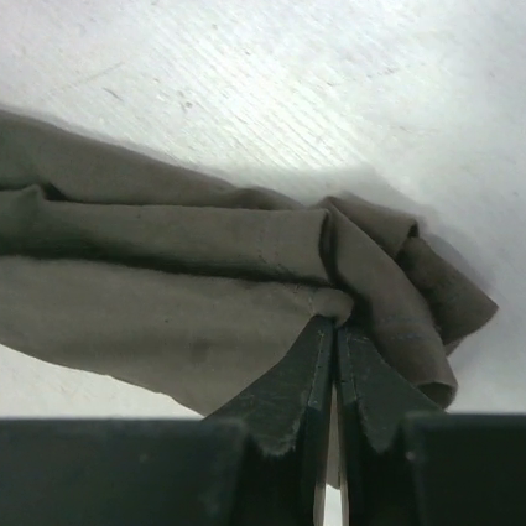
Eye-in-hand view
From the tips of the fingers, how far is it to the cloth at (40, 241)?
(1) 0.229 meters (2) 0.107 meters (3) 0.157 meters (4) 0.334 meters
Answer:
(2)
